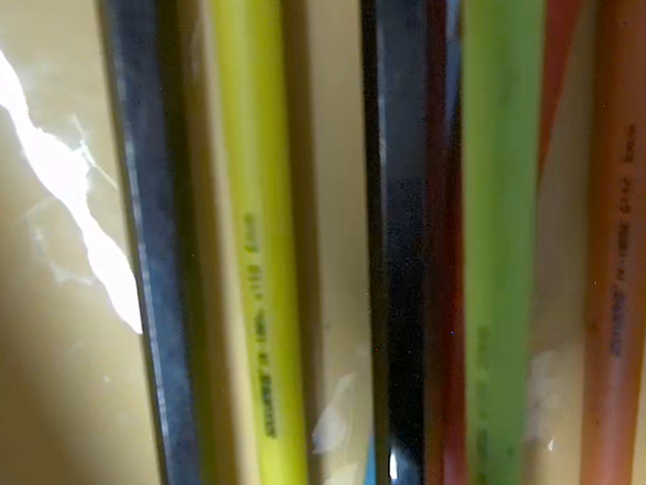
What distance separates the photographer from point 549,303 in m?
0.104

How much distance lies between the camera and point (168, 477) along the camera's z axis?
0.344 ft

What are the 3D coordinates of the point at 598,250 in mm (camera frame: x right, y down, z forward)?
(47, 1, 94)

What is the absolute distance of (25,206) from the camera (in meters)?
0.093

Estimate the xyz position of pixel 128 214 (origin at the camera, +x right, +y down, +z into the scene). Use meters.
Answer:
(-0.024, -0.003, 0.089)

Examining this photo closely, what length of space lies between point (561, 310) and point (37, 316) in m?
0.083

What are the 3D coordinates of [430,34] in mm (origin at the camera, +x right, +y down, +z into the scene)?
(14, -25, 76)

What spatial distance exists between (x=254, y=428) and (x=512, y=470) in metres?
0.049

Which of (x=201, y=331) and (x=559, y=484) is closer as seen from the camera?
(x=201, y=331)

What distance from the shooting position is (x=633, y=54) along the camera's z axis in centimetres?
8.0

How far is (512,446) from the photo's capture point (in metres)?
0.074

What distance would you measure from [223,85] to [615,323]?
0.072 metres

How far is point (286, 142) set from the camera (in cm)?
8.4

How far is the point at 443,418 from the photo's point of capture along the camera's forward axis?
0.099 m

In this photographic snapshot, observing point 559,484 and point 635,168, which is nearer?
point 635,168

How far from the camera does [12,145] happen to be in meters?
0.090

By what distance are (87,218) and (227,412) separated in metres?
0.036

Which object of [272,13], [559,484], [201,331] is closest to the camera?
[272,13]

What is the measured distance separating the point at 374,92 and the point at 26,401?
0.225 ft

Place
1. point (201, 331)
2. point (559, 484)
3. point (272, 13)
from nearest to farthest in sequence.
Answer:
point (272, 13) < point (201, 331) < point (559, 484)

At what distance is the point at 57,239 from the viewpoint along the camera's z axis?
0.096 meters

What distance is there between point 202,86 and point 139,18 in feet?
0.035

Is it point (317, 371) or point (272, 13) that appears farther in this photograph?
point (317, 371)
